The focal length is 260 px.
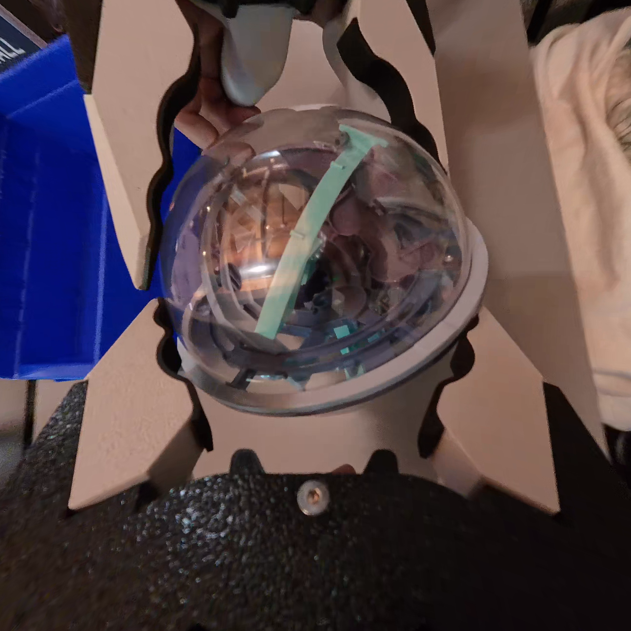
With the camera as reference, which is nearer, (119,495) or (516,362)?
(119,495)

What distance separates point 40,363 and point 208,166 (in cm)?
34.8

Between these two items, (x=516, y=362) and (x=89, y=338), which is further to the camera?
(x=89, y=338)

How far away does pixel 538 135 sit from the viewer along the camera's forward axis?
19.7 centimetres

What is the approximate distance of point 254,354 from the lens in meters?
0.101

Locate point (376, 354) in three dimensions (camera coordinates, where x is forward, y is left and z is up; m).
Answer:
(0.097, -0.022, -0.014)

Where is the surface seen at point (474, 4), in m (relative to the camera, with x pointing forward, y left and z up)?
(0.221, -0.133, 0.260)

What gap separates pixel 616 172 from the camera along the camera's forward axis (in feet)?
0.644

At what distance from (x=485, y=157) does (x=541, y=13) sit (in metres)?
0.835

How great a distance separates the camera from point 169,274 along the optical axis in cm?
10.8

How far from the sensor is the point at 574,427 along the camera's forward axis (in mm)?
67

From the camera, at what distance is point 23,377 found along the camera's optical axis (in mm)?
282

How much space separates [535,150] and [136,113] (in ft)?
0.835

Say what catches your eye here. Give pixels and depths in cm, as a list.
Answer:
- blue bin (51, 239): 32.0 cm

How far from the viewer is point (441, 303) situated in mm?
100

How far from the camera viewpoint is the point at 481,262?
0.360 feet

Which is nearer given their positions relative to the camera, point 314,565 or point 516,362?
point 314,565

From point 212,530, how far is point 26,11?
0.560 metres
